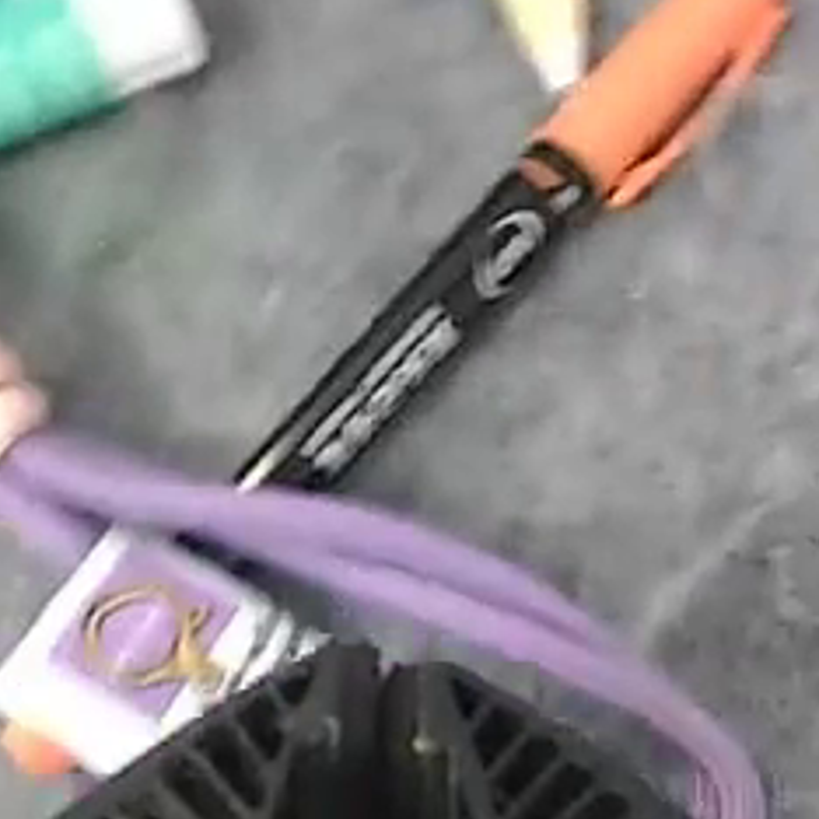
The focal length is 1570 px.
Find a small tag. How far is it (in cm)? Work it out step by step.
Pixel: (152, 631)
Endpoints: (77, 761), (224, 570)
Size in the image = √((224 - 77)² + (761 - 570)²) = 241 px
True size ≈ 2.7 cm
Depth = focal length × true size / size in the image = 1570 × 2.7 / 241 = 17.6 cm
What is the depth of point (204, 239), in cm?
21.2
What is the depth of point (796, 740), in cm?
19.6
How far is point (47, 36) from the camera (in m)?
0.20
